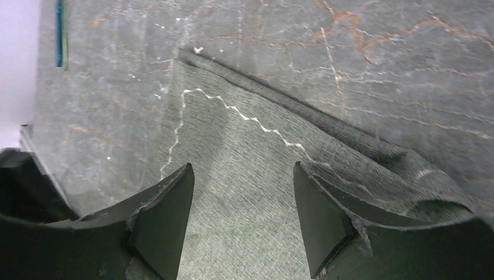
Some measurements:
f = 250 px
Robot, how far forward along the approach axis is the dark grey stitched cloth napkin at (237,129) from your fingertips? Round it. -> 6 cm
